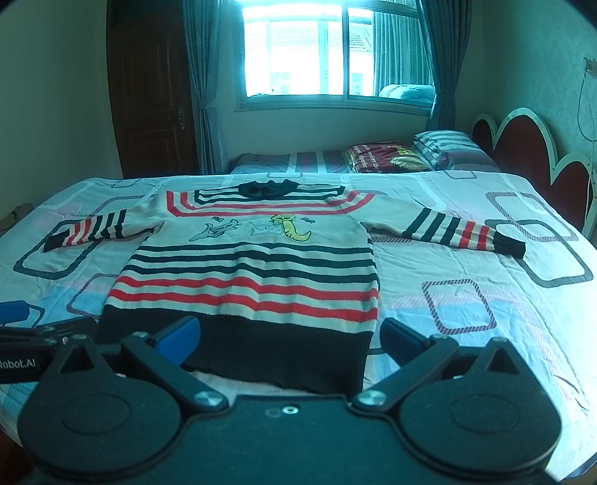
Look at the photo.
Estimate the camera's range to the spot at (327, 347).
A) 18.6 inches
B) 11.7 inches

B) 11.7 inches

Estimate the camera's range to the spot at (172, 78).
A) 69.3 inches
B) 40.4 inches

A) 69.3 inches

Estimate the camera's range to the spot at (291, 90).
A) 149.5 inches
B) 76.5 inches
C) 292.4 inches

B) 76.5 inches

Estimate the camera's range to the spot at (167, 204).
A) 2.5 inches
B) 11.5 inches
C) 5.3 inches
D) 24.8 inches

D) 24.8 inches

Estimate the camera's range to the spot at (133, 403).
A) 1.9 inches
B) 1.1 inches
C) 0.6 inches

A) 1.9 inches

